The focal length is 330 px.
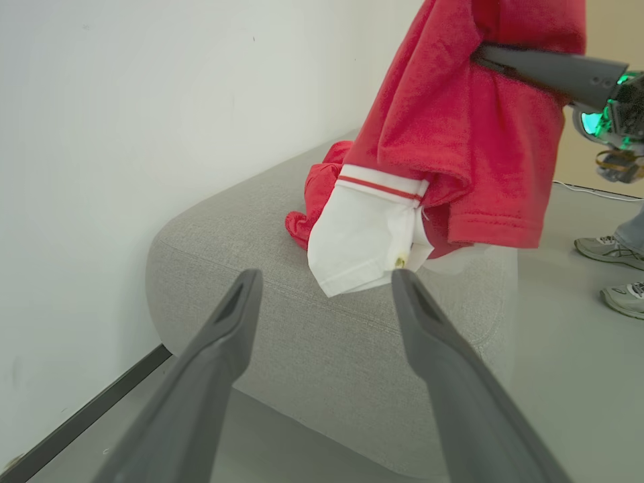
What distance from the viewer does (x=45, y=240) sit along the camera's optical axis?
42.0 cm

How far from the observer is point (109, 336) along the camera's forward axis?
552mm

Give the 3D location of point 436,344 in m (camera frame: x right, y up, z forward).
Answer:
(0.024, -0.022, 0.068)

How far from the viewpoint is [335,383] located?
0.388 m

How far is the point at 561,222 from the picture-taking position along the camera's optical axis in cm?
125.3

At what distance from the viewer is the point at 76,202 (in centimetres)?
43.8

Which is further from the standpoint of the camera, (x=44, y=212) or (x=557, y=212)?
(x=557, y=212)

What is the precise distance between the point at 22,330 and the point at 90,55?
0.366 metres

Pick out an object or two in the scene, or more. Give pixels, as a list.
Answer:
- thin cable (589,192)

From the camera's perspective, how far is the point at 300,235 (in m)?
0.400

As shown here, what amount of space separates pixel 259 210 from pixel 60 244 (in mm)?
271

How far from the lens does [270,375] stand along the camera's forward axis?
44.1cm

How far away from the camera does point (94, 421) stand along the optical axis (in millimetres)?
565

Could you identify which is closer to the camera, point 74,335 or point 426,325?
point 426,325

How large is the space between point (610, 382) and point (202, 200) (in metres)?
0.915

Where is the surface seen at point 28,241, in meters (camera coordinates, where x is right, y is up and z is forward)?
(-0.364, -0.001, 0.402)

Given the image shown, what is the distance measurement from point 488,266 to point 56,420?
0.691 meters

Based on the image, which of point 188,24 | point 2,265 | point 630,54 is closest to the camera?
point 2,265
